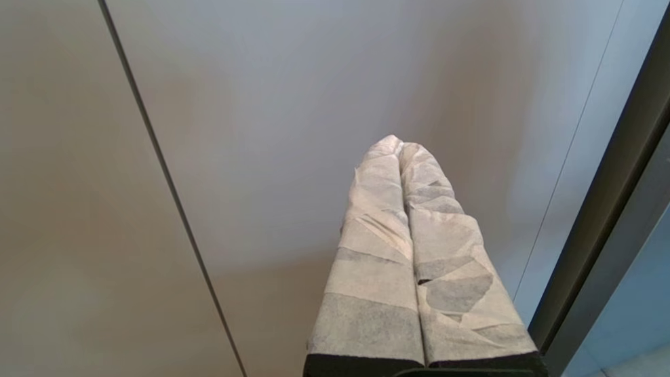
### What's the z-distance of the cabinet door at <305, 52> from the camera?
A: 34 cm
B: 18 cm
A: 34 cm

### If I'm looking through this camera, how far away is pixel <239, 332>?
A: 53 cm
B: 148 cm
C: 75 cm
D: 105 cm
A: 53 cm

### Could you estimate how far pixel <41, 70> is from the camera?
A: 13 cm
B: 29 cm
B: 29 cm

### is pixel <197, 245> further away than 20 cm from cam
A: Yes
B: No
A: Yes

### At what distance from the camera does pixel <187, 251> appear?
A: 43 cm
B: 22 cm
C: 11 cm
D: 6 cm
A: 43 cm

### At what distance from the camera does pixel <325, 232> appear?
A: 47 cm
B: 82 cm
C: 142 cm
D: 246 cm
A: 47 cm

